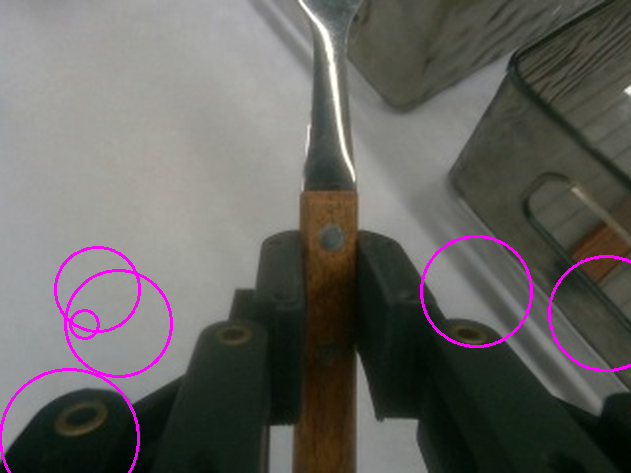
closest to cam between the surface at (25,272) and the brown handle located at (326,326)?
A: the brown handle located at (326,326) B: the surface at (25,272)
A
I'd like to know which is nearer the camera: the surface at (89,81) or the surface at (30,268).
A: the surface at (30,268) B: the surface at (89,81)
A
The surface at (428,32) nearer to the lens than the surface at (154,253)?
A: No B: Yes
B
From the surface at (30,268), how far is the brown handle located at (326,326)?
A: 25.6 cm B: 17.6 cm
B
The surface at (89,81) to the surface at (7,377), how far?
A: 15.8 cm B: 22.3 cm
A
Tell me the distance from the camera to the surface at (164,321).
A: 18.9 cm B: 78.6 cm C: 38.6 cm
A
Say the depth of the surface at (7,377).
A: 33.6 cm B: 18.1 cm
B
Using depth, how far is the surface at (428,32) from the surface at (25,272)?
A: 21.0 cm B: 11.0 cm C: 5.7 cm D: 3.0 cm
A
